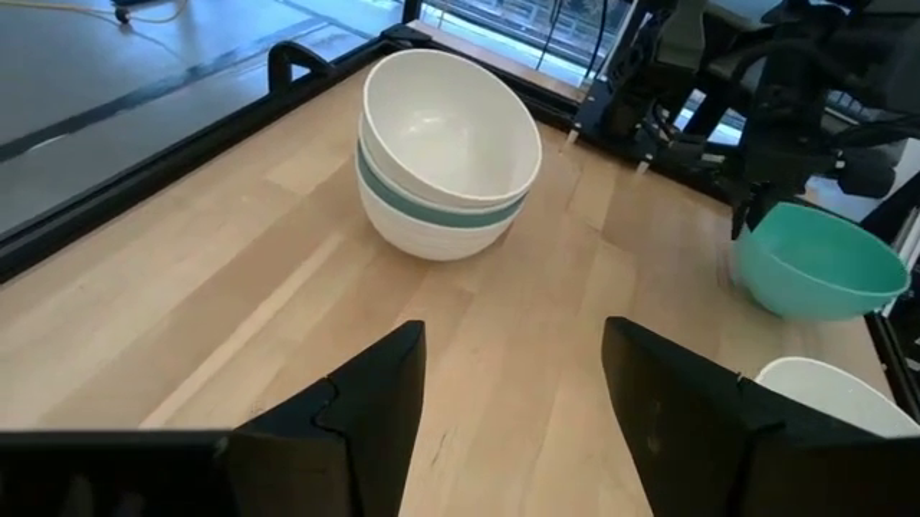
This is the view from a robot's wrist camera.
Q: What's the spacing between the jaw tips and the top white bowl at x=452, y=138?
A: around 34.1 cm
